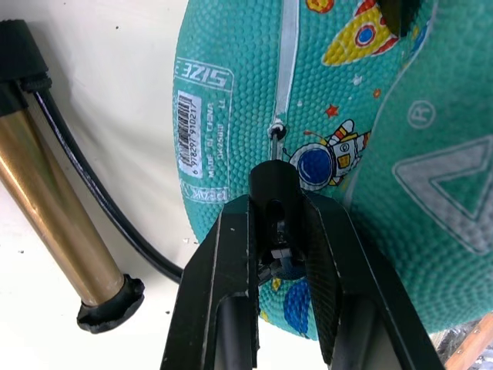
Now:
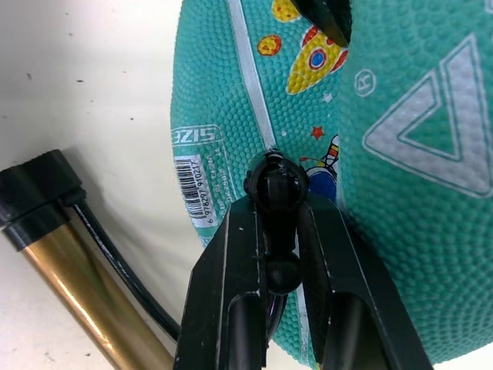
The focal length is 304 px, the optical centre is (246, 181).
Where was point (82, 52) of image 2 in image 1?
out of view
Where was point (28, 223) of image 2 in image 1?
out of view
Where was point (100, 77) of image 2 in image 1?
out of view
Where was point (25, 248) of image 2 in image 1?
out of view
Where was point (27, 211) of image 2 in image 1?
out of view
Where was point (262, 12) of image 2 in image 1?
out of view
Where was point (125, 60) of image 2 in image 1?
out of view
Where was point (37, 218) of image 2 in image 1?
out of view
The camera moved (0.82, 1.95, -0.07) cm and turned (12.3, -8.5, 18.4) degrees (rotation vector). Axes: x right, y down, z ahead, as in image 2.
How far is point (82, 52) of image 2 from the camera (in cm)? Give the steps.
In image 1: out of view, so can't triangulate
Depth ≈ 16.6 cm
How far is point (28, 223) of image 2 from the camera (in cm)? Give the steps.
In image 1: out of view, so can't triangulate
Depth ≈ 15.1 cm
